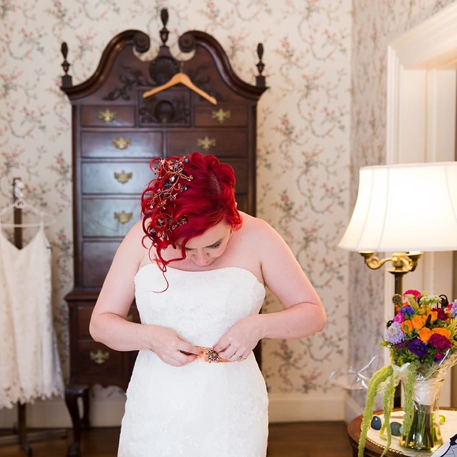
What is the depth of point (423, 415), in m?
1.866
